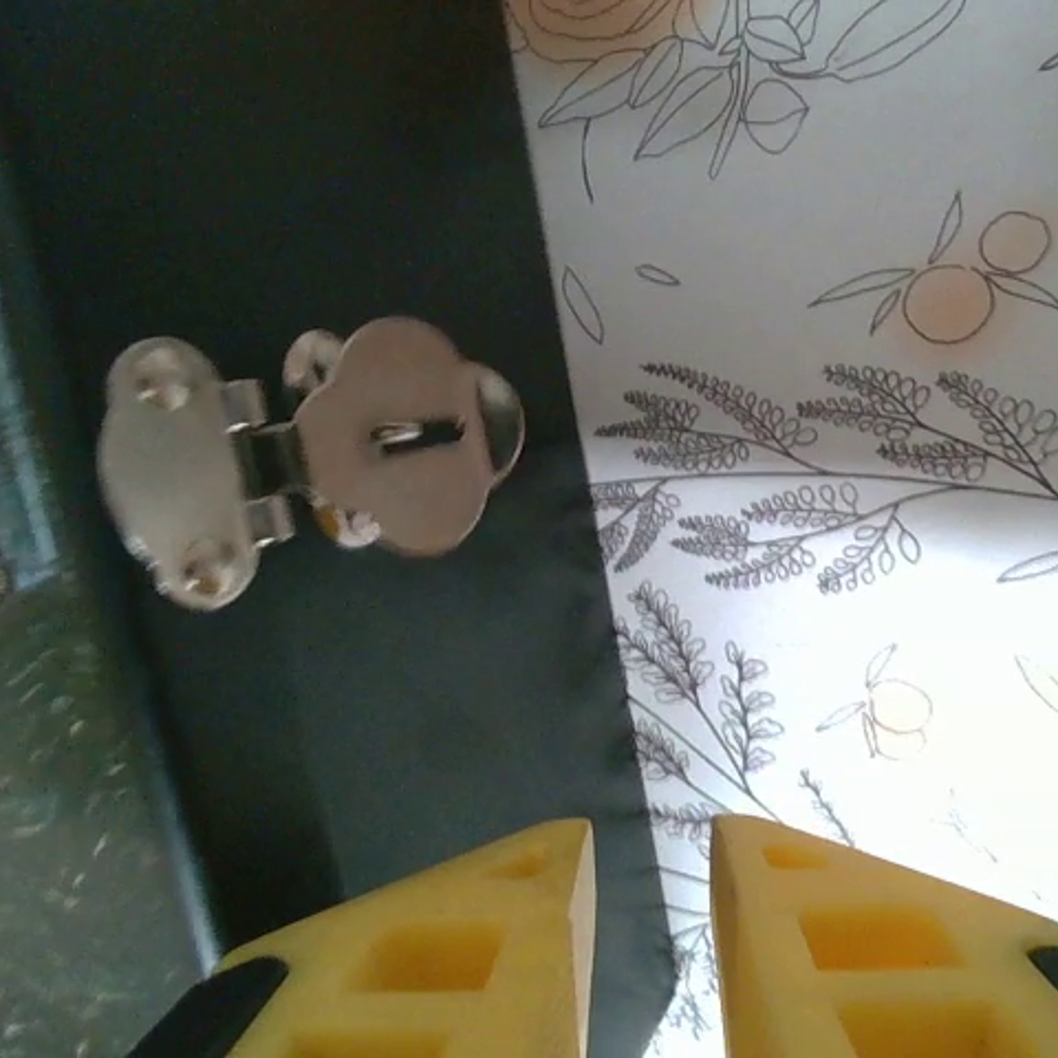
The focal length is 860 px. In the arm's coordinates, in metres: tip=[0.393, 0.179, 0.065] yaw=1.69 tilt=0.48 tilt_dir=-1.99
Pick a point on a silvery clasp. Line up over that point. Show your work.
Silvery clasp: pixel (307, 452)
Spot straight below the gripper: (777, 688)
Error right in the picture ≈ -0.029 m
Error up in the picture ≈ 0.045 m
Picture right, in the arm's axes = (cos(yaw), sin(yaw)) = (cos(1.69), sin(1.69)) = (-0.119, 0.993)
Picture up, in the arm's axes = (-sin(yaw), cos(yaw)) = (-0.993, -0.119)
Move = error right × picture right + error up × picture up = -0.029 × (-0.119, 0.993) + 0.045 × (-0.993, -0.119) = (-0.041, -0.034) m
Goal = tip + move = (0.393, 0.179) + (-0.041, -0.034) = (0.352, 0.145) m
Length of the move = √((-0.041)² + (-0.034)²) = 0.053 m
Lined up before the move (within 0.02 m)? 0.053 ≥ 0.02, so no
